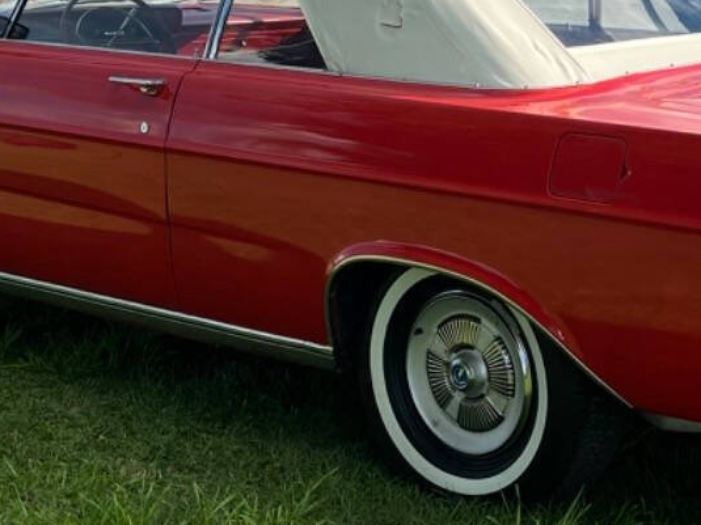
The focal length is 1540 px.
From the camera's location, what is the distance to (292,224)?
3754mm

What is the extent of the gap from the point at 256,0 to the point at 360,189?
71 cm

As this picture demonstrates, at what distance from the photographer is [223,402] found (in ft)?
14.7

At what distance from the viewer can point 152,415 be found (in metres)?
4.38

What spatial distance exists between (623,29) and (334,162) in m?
0.86

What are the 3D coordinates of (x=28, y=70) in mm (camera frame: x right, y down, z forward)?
(-928, -555, 4425)

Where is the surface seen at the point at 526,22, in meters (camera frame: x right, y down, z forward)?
(0.42, -0.57, 3.61)

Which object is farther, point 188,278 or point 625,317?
point 188,278

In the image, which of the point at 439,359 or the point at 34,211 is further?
the point at 34,211

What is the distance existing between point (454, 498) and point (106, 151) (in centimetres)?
132

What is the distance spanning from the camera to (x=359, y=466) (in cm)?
396

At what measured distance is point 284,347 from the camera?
12.8ft

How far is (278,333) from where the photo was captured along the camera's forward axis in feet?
12.8

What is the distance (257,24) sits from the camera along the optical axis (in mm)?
3978

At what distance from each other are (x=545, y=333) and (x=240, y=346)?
995 millimetres

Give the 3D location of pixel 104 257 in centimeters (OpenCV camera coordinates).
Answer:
(-68, -2, 426)

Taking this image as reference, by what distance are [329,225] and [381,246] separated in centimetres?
18

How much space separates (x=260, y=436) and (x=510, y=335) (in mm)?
954

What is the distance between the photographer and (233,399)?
4.49 m

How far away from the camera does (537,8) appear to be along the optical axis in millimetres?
3755
